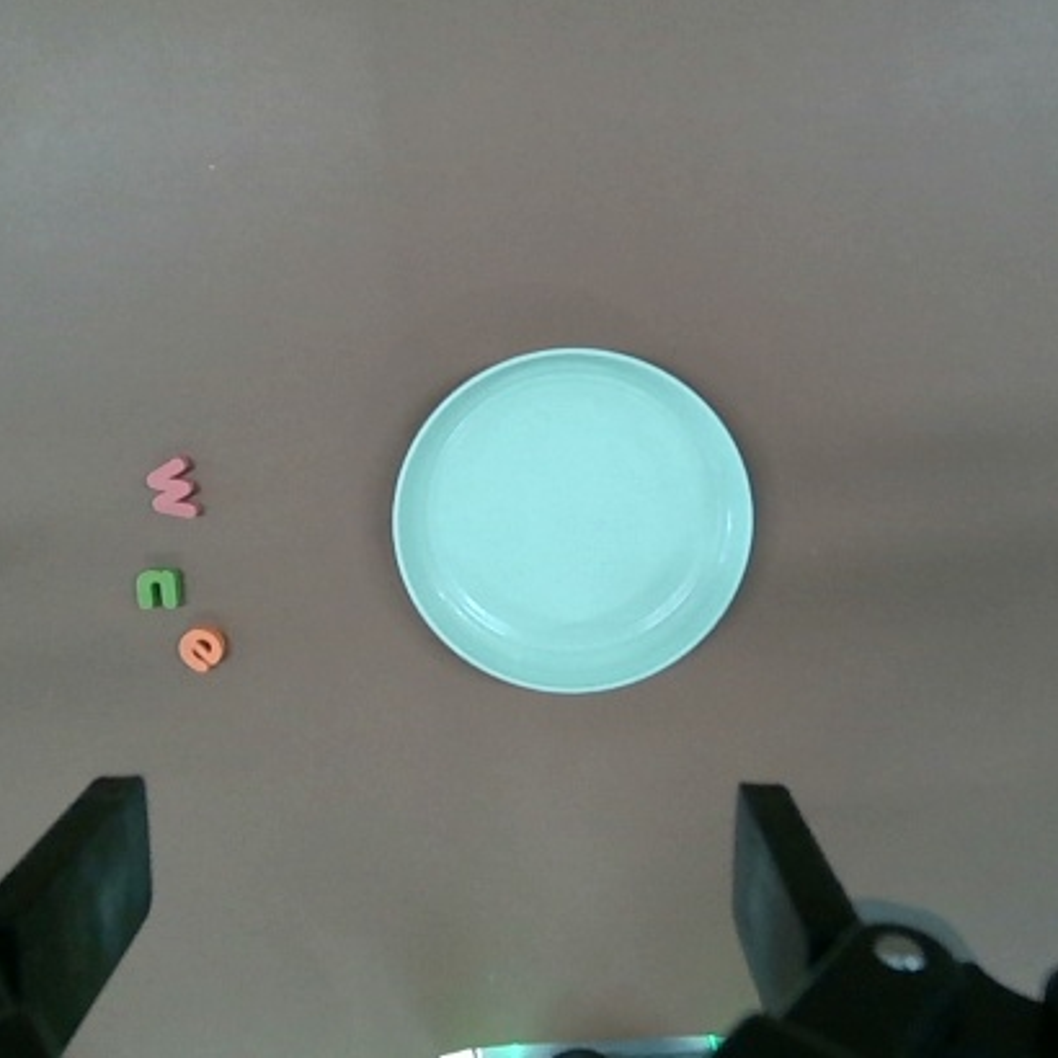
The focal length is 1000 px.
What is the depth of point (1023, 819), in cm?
61.0
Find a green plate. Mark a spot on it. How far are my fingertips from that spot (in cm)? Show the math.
Where the fingertips would meet: at (451, 806), depth ≈ 16.4 cm
Green plate: at (574, 522), depth ≈ 57.2 cm
Ahead = object depth − fingertip depth = 57.2 − 16.4 = 40.8 cm
Right of the fingertips ≈ 4.3 cm
Down from the fingertips ≈ -1.4 cm
Distance = √(ahead² + right² + down²) = √(40.8² + 4.3² + (-1.4)²) = 41.0 cm
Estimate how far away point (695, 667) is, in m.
0.592
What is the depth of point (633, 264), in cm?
54.4
